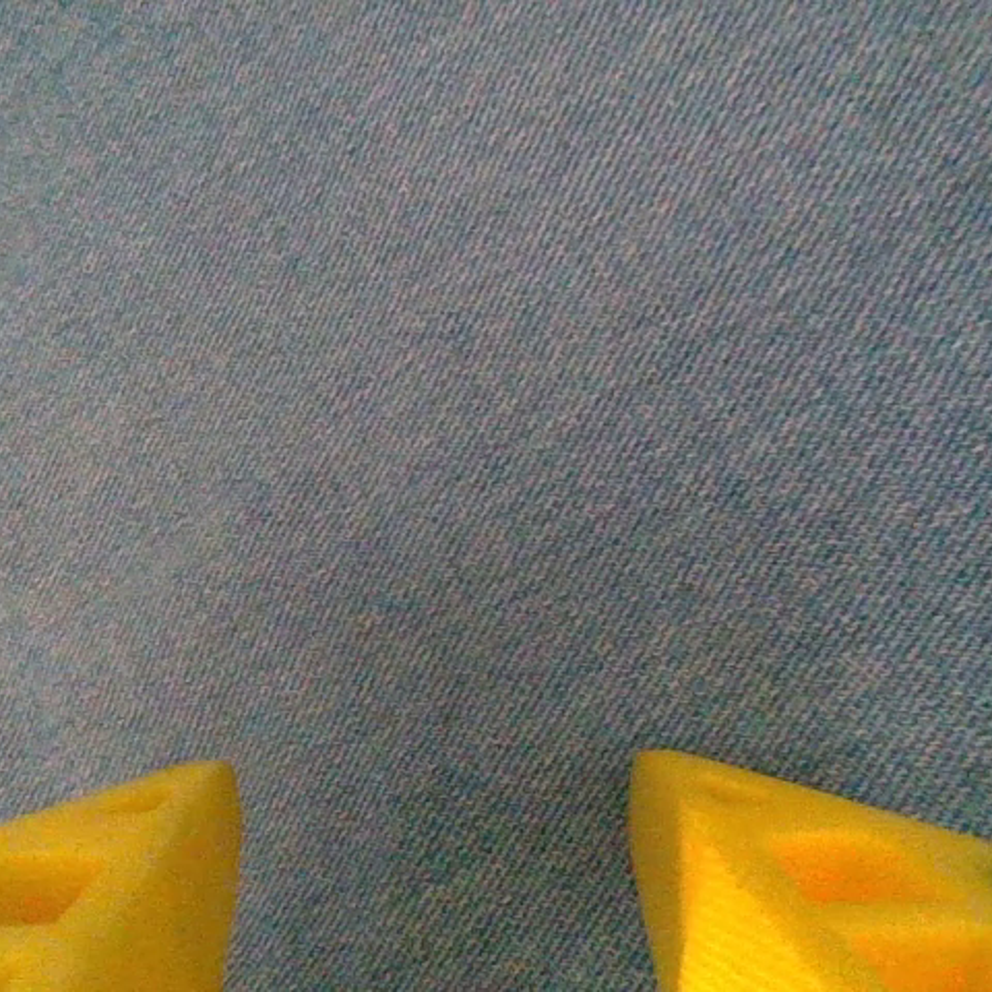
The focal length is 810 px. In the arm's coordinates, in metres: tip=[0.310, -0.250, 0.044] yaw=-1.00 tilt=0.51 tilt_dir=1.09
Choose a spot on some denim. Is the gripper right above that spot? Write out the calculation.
Denim: pixel (420, 412)
Going straight down, the gripper lands at: (451, 768)
Gap right in the picture ~ -0.004 m
Gap up in the picture ~ 0.045 m
Picture right, in the arm's axes = (cos(yaw), sin(yaw)) = (cos(-1.00), sin(-1.00)) = (0.540, -0.841)
Picture up, in the arm's axes = (-sin(yaw), cos(yaw)) = (0.841, 0.540)
Move = gap right * picture right + gap up * picture up = -0.004 * (0.540, -0.841) + 0.045 * (0.841, 0.540) = (0.036, 0.028) m
Target = tip + move = (0.310, -0.250) + (0.036, 0.028) = (0.346, -0.222) m
Length of the move = sqrt(0.036**2 + 0.028**2) = 0.046 m
Lined up (within 0.02 m)? 0.046 >= 0.02, so no
